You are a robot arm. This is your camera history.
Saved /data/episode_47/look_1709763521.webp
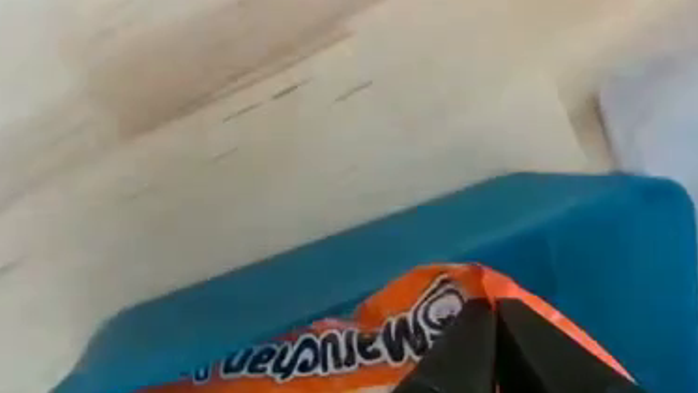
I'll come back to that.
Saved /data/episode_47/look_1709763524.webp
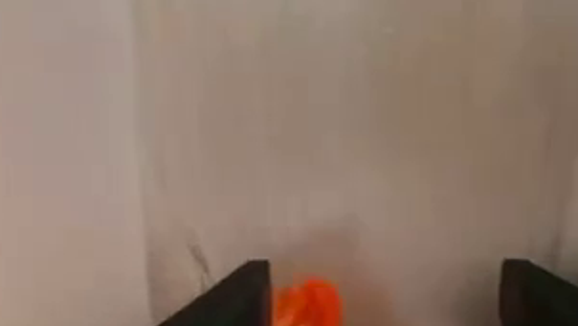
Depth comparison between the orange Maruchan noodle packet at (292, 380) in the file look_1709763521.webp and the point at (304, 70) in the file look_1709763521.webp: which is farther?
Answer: My answer is the point at (304, 70) in the file look_1709763521.webp.
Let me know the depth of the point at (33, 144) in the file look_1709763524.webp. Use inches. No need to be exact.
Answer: Maybe 5 inches.
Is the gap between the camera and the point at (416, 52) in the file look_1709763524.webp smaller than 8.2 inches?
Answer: yes
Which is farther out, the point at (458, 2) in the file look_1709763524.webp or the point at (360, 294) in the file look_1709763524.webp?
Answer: Probably the point at (360, 294) in the file look_1709763524.webp.
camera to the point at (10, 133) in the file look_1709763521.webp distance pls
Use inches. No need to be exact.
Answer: It's 7 inches away.
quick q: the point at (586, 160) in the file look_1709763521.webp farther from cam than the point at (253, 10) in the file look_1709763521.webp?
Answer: yes
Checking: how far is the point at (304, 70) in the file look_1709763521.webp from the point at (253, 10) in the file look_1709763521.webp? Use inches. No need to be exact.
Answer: Estimated: 1 inch.
